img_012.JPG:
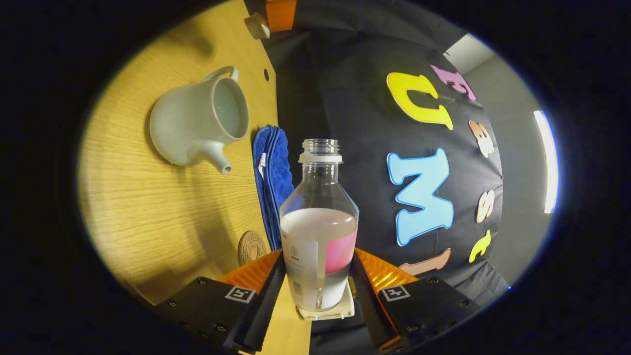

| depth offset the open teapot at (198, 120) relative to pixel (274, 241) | -20.3 cm |
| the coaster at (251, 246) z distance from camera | 19.6 cm |
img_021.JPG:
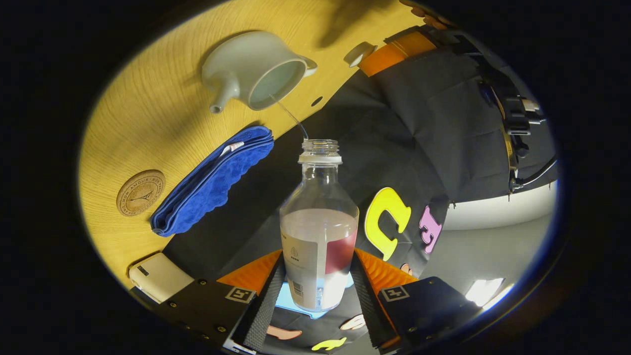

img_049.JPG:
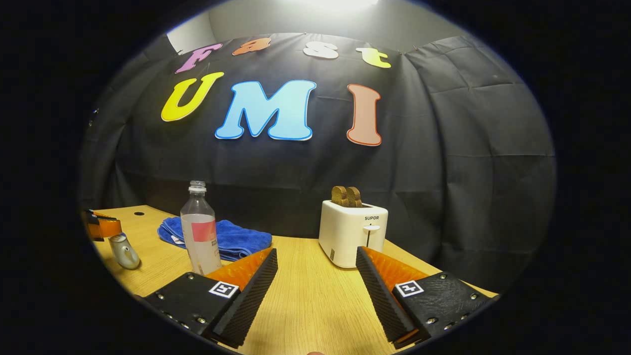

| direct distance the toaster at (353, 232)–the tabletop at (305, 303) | 18.4 cm |
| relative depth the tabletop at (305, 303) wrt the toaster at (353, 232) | -12.0 cm |
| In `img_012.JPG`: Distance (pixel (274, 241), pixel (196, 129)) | 26.4 cm |
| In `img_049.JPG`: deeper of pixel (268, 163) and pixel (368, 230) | pixel (268, 163) |
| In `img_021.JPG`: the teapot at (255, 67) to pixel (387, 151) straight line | 72.1 cm |
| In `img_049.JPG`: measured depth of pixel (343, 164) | 54.7 cm |
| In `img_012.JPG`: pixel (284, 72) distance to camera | 56.2 cm |
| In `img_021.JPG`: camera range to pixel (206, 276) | 32.6 cm |
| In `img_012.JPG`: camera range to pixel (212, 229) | 13.6 cm |
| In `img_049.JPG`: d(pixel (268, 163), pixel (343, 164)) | 25.8 cm |
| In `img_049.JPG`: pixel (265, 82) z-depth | 53.2 cm |
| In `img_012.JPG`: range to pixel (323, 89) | 53.7 cm |
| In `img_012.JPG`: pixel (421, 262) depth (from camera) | 47.1 cm |
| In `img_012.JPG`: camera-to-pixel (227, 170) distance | 9.3 cm |
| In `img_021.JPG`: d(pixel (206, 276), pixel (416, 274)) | 113.7 cm |
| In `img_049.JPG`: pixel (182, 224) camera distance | 17.5 cm |
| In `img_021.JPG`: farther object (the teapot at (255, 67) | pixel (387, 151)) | pixel (387, 151) |
